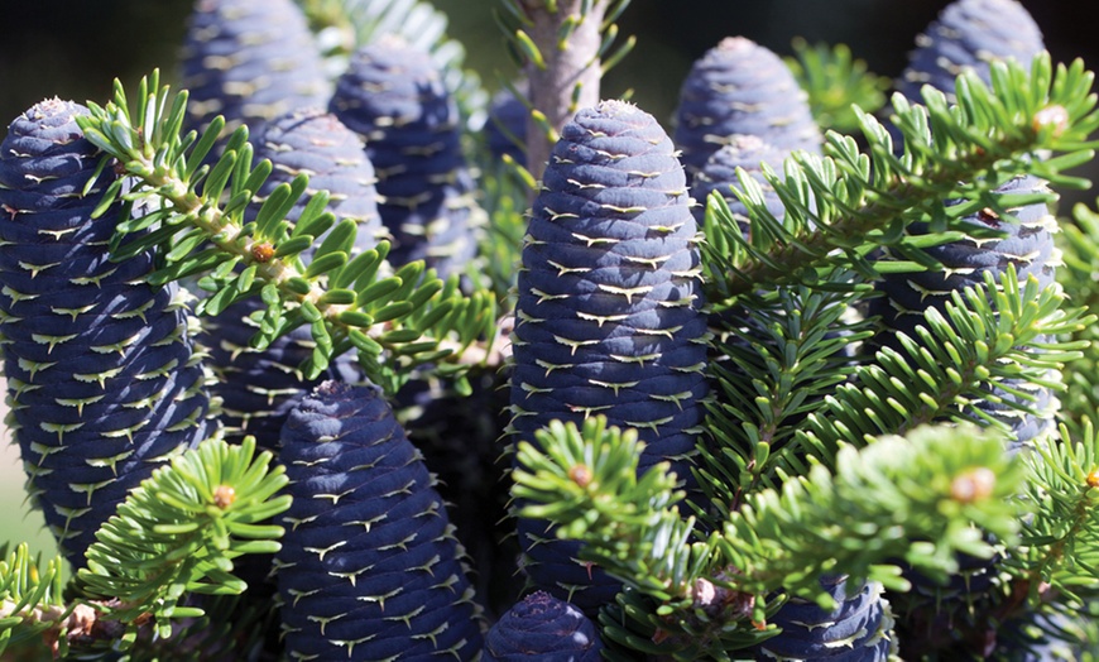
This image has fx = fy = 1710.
measured depth of the purple pine cone at (609, 310) (mm)	210
farther from lens, the spot at pixel (421, 406) or the needle-covered branch at (274, 246)	spot at pixel (421, 406)
the spot at pixel (840, 494) camera range (mm)	174
